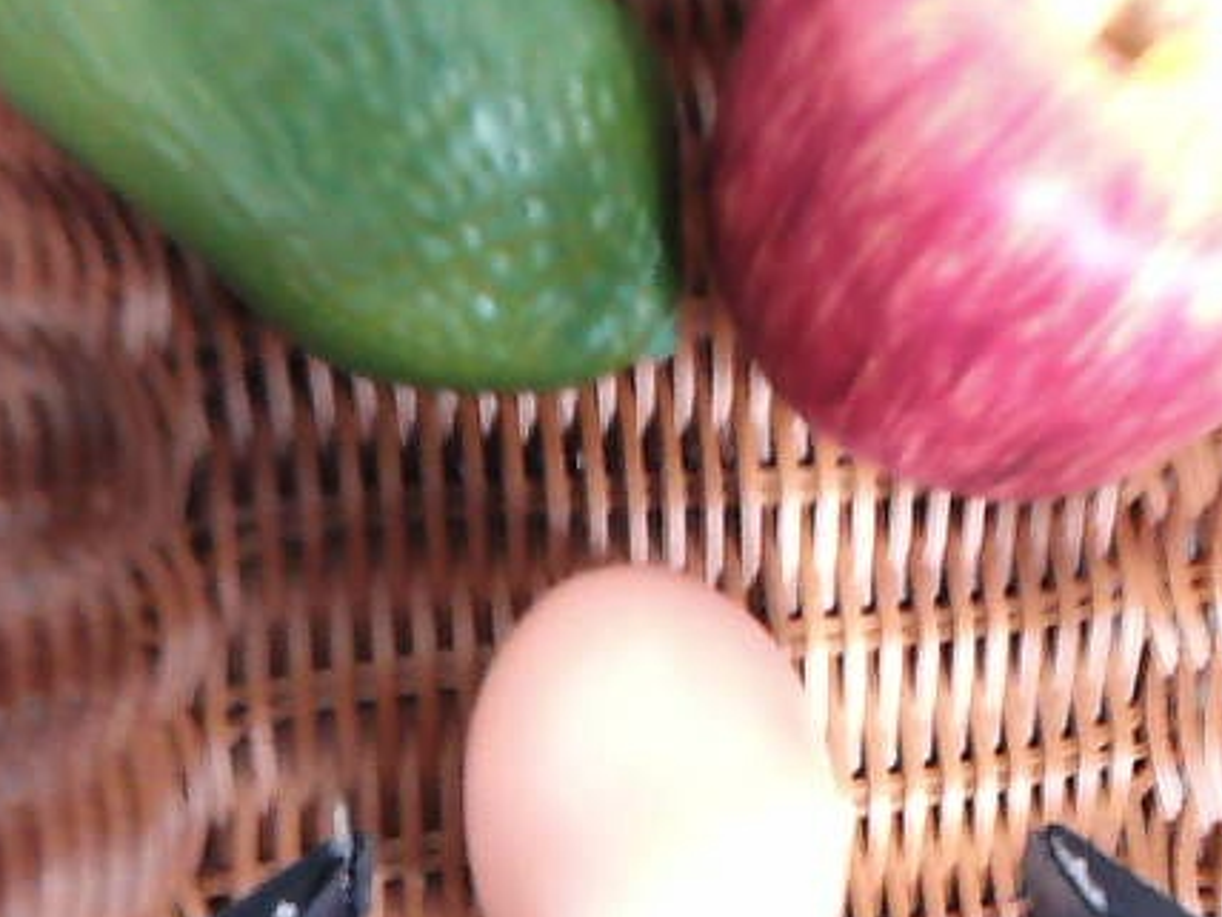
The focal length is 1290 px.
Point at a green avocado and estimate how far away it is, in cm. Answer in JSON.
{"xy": [329, 121], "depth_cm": 11.6}
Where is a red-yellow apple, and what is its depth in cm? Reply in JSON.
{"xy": [1074, 161], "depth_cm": 10.9}
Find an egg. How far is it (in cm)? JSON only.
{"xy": [652, 827], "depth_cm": 13.8}
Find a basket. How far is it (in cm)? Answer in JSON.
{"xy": [18, 589], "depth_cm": 13.6}
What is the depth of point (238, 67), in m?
0.114
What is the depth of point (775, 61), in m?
0.122
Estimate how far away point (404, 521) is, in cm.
17.0
